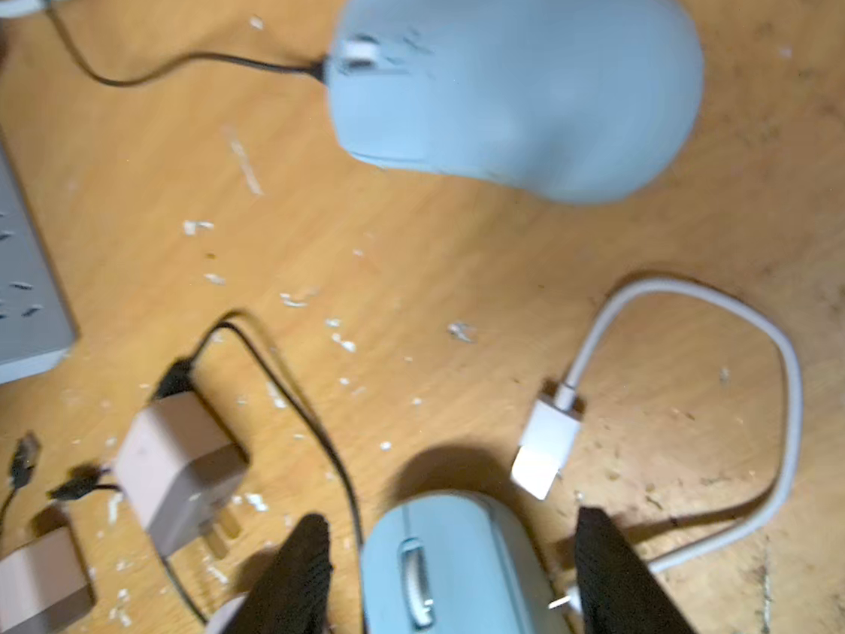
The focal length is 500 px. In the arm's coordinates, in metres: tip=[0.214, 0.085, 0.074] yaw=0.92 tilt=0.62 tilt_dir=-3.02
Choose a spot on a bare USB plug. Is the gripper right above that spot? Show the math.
Bare USB plug: at (546, 444)
Going straight down, the gripper lands at: (535, 425)
Error right in the picture ~ 0.003 m
Error up in the picture ~ -0.005 m
Picture right, in the arm's axes = (cos(yaw), sin(yaw)) = (cos(0.92), sin(0.92)) = (0.606, 0.796)
Picture up, in the arm's axes = (-sin(yaw), cos(yaw)) = (-0.796, 0.606)
Move = error right * picture right + error up * picture up = 0.003 * (0.606, 0.796) + (-0.005) * (-0.796, 0.606) = (0.006, -0.001) m
Target = tip + move = (0.214, 0.085) + (0.006, -0.001) = (0.220, 0.084) m
Distance to move = sqrt(0.006**2 + (-0.001)**2) = 0.006 m
Lined up (within 0.02 m)? 0.006 < 0.02, so yes
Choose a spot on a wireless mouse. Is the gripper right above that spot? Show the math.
Wireless mouse: at (511, 72)
Going straight down, the gripper lands at: (535, 425)
Error right in the picture ~ 0.001 m
Error up in the picture ~ 0.089 m
Picture right, in the arm's axes = (cos(yaw), sin(yaw)) = (cos(0.92), sin(0.92)) = (0.606, 0.796)
Picture up, in the arm's axes = (-sin(yaw), cos(yaw)) = (-0.796, 0.606)
Move = error right * picture right + error up * picture up = 0.001 * (0.606, 0.796) + 0.089 * (-0.796, 0.606) = (-0.070, 0.055) m
Target = tip + move = (0.214, 0.085) + (-0.070, 0.055) = (0.144, 0.140) m
Distance to move = sqrt((-0.070)**2 + 0.055**2) = 0.089 m
Lined up (within 0.02 m)? 0.089 >= 0.02, so no
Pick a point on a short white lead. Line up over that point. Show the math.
Short white lead: at (798, 405)
Going straight down, the gripper lands at: (535, 425)
Error right in the picture ~ 0.065 m
Error up in the picture ~ 0.013 m
Picture right, in the arm's axes = (cos(yaw), sin(yaw)) = (cos(0.92), sin(0.92)) = (0.606, 0.796)
Picture up, in the arm's axes = (-sin(yaw), cos(yaw)) = (-0.796, 0.606)
Move = error right * picture right + error up * picture up = 0.065 * (0.606, 0.796) + 0.013 * (-0.796, 0.606) = (0.029, 0.060) m
Target = tip + move = (0.214, 0.085) + (0.029, 0.060) = (0.243, 0.145) m
Distance to move = sqrt(0.029**2 + 0.060**2) = 0.067 m
Lined up to begin with (within 0.02 m)? 0.067 >= 0.02, so no
